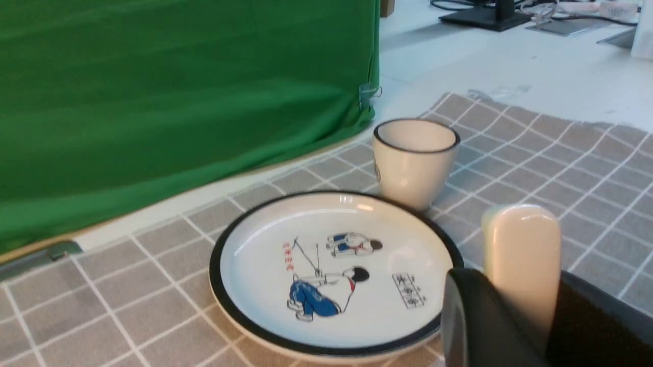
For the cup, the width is 0.07 metres.
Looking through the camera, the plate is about 0.38 metres away.
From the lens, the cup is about 0.42 metres away.
